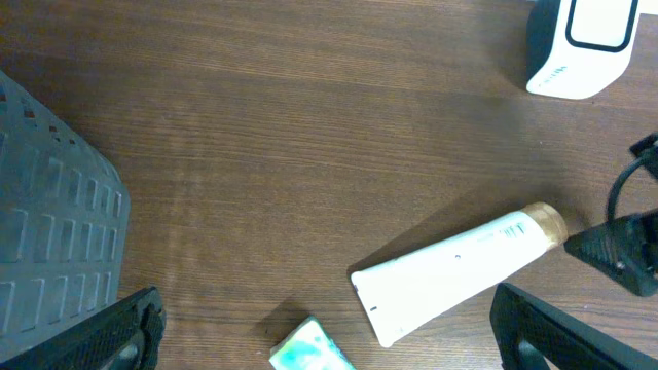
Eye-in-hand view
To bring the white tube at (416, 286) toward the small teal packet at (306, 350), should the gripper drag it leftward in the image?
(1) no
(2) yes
2
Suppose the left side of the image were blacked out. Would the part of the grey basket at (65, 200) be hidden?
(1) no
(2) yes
2
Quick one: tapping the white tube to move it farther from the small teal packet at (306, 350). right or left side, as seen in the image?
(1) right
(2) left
2
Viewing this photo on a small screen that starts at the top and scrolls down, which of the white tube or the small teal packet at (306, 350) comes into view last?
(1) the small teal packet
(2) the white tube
1
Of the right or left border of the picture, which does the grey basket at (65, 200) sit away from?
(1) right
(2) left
1
